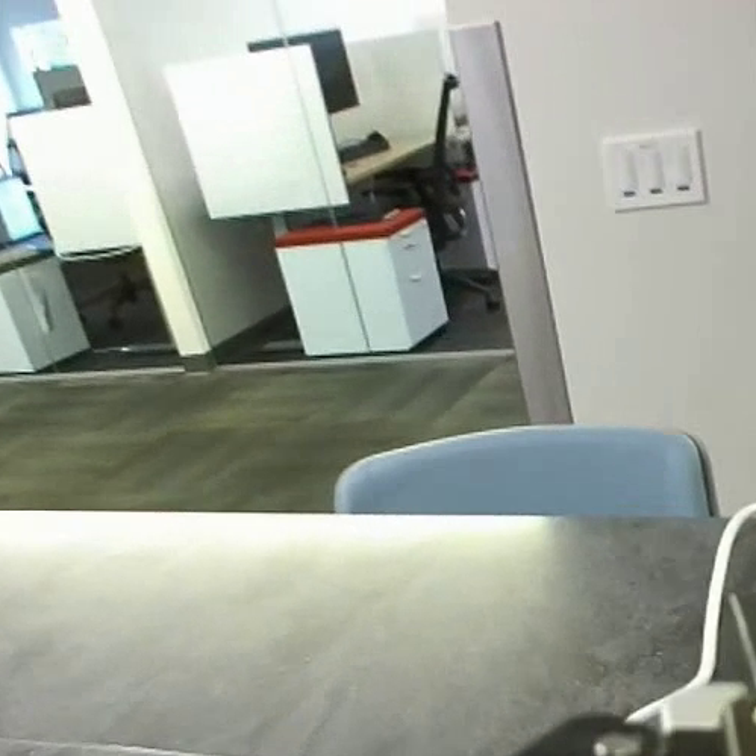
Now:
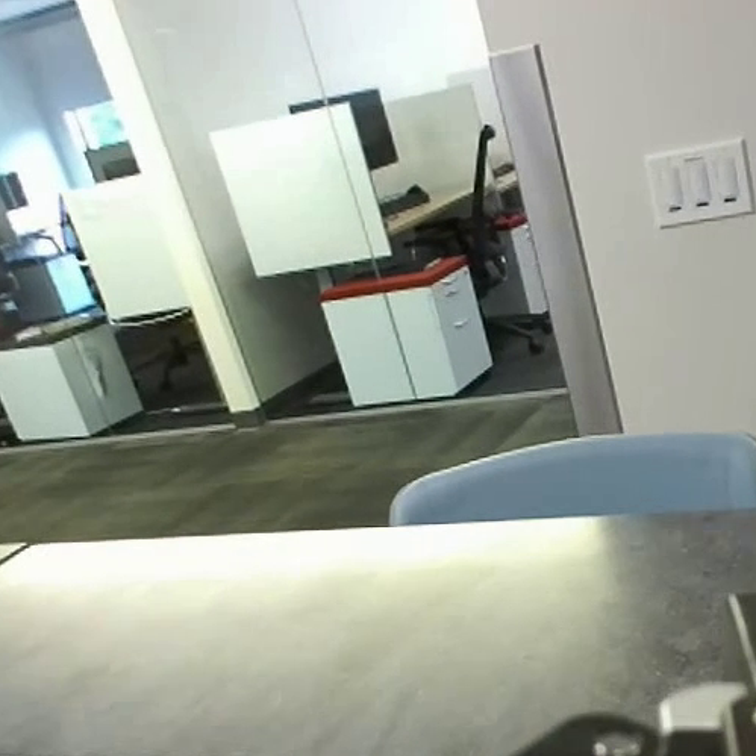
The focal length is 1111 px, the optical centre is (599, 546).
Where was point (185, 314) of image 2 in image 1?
[134, 251]
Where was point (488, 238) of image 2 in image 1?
[448, 190]
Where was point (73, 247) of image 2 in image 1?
[19, 171]
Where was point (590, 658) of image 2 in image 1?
[515, 662]
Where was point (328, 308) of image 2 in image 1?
[282, 255]
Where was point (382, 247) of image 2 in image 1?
[339, 195]
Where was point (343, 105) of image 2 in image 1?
[303, 46]
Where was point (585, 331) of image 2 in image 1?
[536, 311]
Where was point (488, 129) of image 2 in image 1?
[452, 79]
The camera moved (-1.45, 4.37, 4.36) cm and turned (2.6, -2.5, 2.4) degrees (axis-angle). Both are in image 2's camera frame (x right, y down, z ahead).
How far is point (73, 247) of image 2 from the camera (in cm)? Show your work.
In image 1: (19, 171)
Lens distortion: small
With the camera's turn undone = (19, 171) rotated by (-2.6, 2.5, -2.4) degrees = (73, 256)
Parallax in y = 256 - 247 = 9 px, too small to triangulate
Estimated depth ≈ 522.9 cm
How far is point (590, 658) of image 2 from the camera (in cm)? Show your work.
In image 1: (515, 662)
Lens distortion: small
With the camera's turn undone = (515, 662) rotated by (-2.6, 2.5, -2.4) degrees = (569, 715)
Parallax in y = 715 - 658 = 57 px
Pixels from centre = 715 - 546 = 169 px
Depth = (focal length · move down - pixels from centre · move ahead) / parallax = (1111 · 4.37 - 169 · 4.36) / 57 = (4855.07 - 736.84) / 57 = 4118.23 / 57 = 72.2 cm
